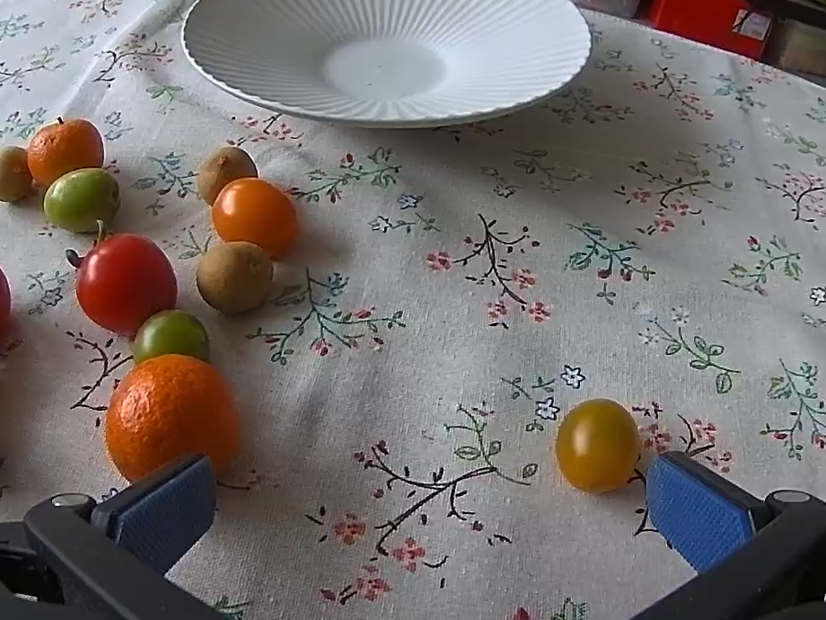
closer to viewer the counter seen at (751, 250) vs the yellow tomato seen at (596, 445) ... the yellow tomato
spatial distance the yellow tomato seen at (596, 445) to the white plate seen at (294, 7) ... 299 millimetres
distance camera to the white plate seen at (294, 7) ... 361 millimetres
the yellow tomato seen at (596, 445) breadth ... 29 millimetres
